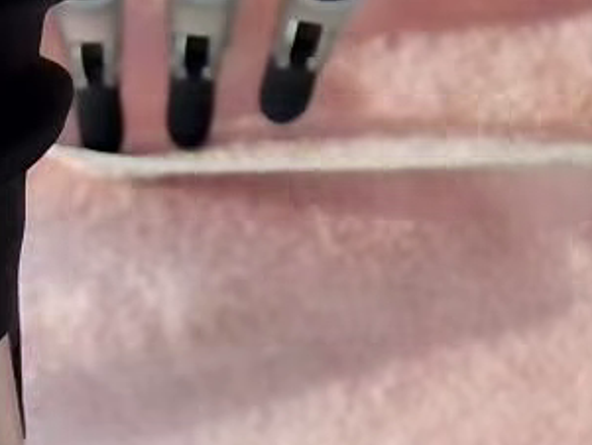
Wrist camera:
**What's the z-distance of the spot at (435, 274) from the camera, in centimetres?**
The depth is 20 centimetres.

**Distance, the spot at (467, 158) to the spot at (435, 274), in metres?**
Roughly 0.04 metres.

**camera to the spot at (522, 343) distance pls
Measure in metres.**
The camera is 0.21 metres from the spot at (522, 343).

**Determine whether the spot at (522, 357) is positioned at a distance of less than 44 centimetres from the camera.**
yes

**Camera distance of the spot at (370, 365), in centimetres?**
About 20 centimetres from the camera.

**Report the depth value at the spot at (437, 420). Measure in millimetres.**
Approximately 206 millimetres.

